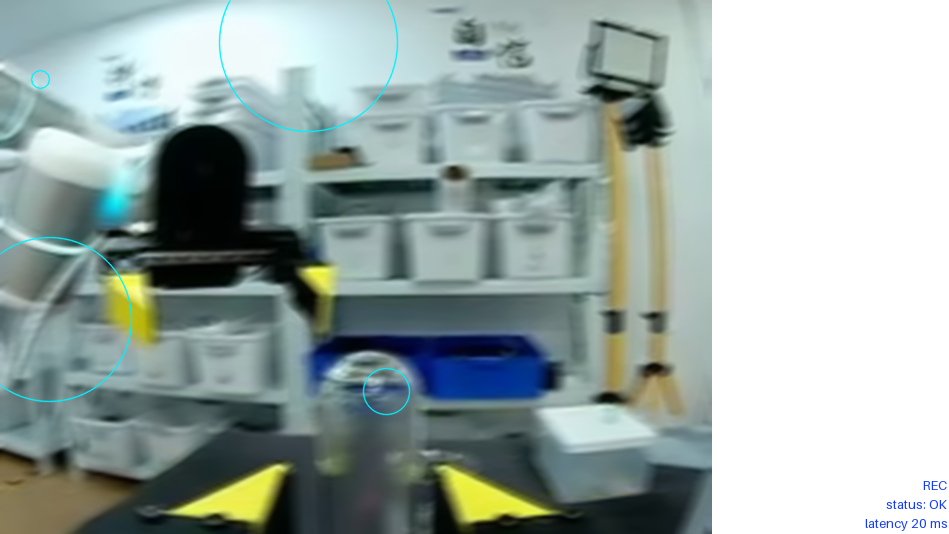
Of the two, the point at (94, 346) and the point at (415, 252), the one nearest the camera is the point at (415, 252).
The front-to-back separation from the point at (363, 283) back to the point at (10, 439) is 0.4 m.
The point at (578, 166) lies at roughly 1.7 m from the camera.
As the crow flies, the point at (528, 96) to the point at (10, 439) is 3.2 m.
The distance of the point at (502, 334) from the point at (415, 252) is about 0.8 m.
